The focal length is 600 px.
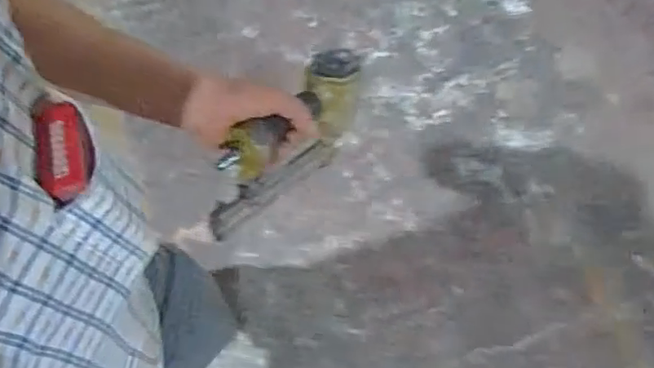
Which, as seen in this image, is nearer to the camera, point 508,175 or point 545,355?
point 545,355

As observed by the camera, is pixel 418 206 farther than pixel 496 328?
Yes

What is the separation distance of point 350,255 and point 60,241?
51.94 inches

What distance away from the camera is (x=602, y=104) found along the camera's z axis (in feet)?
6.008

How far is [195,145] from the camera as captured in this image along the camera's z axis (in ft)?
5.356

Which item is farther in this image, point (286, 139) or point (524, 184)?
point (524, 184)

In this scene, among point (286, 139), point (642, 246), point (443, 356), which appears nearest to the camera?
point (286, 139)

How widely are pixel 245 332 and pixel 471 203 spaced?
0.718 m

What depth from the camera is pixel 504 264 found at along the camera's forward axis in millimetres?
1615

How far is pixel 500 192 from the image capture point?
5.612ft

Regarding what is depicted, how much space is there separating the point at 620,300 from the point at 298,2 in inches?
50.34

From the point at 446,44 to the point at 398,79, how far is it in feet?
0.817

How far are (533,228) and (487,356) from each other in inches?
15.61

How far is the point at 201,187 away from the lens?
1.666m

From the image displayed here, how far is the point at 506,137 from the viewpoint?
1781 millimetres

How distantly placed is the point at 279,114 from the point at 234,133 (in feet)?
0.182

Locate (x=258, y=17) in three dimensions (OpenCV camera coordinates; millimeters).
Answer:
(-211, -516, 1850)

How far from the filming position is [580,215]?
5.467 feet

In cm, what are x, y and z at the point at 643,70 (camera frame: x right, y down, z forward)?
(100.7, -36.0, 189.9)

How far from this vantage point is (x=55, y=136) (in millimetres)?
321

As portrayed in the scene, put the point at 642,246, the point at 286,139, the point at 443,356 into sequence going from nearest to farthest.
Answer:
the point at 286,139, the point at 443,356, the point at 642,246

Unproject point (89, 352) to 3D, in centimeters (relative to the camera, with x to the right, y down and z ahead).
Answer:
(-14.0, 9.9, 35.2)

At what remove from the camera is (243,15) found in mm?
1836
